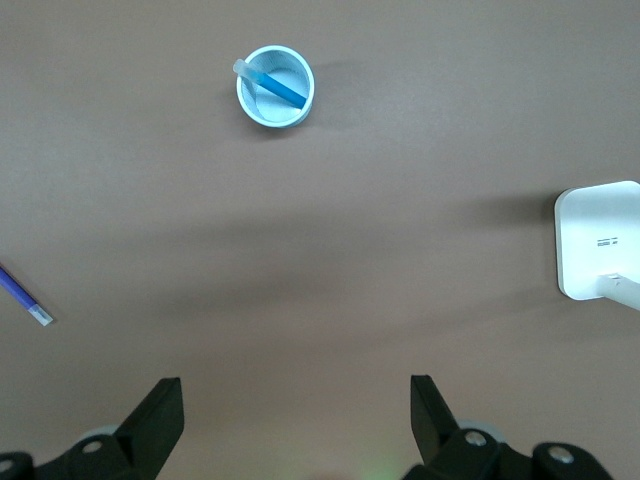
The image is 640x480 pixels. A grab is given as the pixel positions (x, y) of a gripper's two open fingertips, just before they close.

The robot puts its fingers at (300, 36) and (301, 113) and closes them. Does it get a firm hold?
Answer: No

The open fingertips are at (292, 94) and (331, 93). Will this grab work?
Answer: Yes

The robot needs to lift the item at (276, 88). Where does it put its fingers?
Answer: [[223, 76], [292, 78]]

